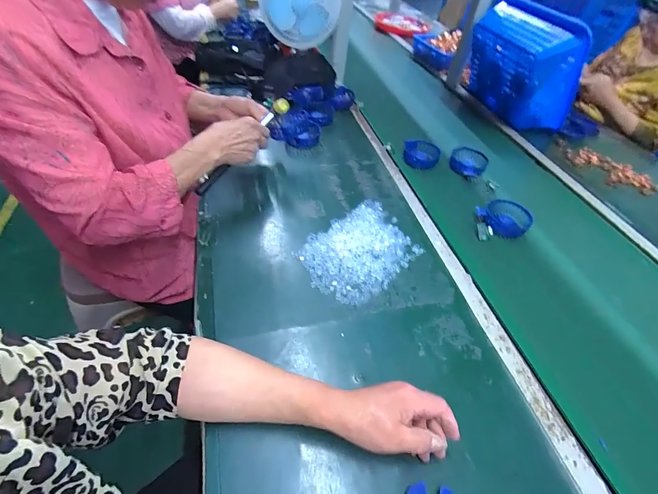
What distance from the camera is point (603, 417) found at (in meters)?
0.512

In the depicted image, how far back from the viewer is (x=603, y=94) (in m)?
1.041

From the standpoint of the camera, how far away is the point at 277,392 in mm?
354

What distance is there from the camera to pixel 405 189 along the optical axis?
71.3 cm

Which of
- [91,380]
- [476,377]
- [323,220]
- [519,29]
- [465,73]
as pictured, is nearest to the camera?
[91,380]

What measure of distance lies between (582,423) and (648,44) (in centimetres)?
116.4

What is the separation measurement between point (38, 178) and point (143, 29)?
35.9 centimetres

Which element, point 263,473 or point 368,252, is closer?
point 263,473

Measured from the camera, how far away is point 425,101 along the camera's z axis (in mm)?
1306

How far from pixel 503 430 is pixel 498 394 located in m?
0.040

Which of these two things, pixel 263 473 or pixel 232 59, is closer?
pixel 263 473

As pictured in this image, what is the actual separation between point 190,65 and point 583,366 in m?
1.525

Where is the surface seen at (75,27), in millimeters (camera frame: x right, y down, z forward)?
(-330, -285, 425)

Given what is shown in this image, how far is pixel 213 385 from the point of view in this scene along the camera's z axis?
0.355 m

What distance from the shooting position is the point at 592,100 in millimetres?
1064

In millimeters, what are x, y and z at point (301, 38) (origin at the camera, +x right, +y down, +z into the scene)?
(-82, -629, 985)

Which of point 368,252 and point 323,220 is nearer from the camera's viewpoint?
point 368,252

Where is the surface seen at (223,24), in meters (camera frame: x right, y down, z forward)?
(-0.393, -0.825, 1.212)

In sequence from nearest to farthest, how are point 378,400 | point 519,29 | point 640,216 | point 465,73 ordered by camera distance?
1. point 378,400
2. point 640,216
3. point 519,29
4. point 465,73

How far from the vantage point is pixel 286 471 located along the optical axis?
0.358m

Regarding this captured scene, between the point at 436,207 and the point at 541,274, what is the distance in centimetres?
25.4

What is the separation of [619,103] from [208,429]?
140.3 cm

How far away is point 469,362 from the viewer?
1.484 ft
